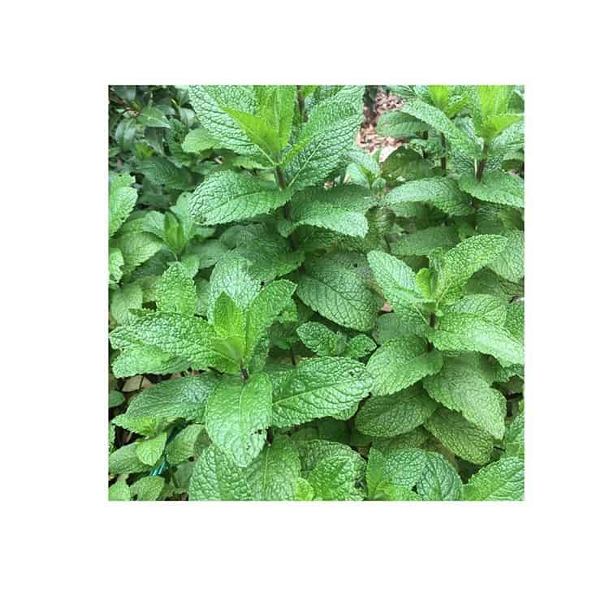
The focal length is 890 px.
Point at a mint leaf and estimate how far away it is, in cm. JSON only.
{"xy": [234, 198], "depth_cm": 51.9}
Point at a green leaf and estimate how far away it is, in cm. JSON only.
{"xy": [170, 337], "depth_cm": 45.9}
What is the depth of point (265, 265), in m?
0.552
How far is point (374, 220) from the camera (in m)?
0.632
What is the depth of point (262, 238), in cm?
56.3
